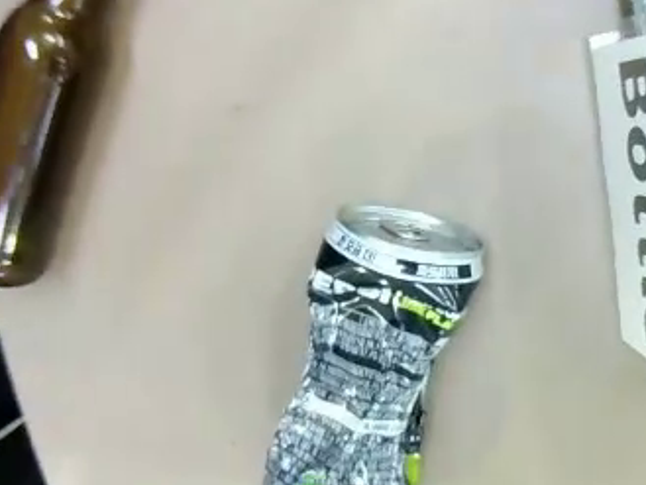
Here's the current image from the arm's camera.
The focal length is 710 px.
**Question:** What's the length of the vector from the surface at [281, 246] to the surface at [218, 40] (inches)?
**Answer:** 3.5

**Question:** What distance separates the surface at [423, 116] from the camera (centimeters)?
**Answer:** 26.6

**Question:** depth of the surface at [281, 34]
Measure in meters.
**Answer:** 0.278

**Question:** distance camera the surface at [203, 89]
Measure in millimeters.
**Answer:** 293

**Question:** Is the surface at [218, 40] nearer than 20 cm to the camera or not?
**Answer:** no

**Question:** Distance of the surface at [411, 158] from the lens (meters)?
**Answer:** 0.270

